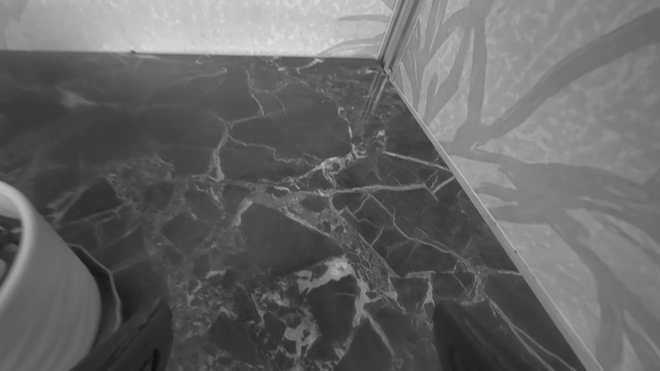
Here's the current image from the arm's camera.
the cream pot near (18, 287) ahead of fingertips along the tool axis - 0.5 inches.
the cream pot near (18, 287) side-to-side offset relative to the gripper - Left 4.5 inches.
